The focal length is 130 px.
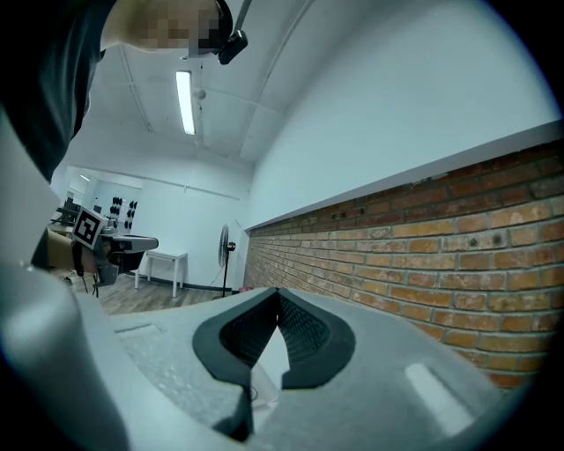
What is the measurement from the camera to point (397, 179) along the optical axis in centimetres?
37.3

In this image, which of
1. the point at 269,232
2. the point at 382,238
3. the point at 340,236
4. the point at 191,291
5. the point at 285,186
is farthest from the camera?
the point at 191,291

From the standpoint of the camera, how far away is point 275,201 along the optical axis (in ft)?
4.423

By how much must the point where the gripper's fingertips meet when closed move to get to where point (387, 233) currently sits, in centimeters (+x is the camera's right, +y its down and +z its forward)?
(45.1, -1.2, 36.6)

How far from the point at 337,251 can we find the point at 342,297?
24.9cm

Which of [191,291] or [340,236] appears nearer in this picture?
[340,236]

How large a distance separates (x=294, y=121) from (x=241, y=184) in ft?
7.011

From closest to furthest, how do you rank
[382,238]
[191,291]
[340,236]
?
1. [382,238]
2. [340,236]
3. [191,291]

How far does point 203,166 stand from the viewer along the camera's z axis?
9.017 feet

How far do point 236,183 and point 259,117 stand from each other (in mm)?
1605

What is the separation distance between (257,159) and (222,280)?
286.5 centimetres

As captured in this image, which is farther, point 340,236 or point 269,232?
point 269,232

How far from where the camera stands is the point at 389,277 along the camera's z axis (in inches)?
16.81

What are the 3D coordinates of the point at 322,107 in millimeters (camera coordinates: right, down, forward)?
(311, -896, 799)

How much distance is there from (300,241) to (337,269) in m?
0.419

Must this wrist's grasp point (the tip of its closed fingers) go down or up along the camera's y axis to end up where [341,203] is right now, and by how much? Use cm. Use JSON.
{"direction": "up", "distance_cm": 17.1}

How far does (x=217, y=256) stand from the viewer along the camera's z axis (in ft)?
8.926

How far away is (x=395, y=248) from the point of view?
0.432 m

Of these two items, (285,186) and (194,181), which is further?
(194,181)

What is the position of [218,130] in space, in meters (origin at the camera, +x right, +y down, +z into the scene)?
(-1.283, -1.897, 2.229)

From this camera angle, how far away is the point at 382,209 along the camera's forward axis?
0.504 metres

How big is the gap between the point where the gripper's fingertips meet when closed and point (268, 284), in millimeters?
1544

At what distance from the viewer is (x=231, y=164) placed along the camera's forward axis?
301.1cm

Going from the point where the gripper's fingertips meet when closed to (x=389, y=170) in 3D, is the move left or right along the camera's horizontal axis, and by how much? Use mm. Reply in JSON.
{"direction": "right", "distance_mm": 387}

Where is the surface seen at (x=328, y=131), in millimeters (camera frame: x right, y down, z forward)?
(295, -582, 714)

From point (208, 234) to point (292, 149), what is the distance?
247.1 centimetres

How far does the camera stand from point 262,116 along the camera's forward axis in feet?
5.837
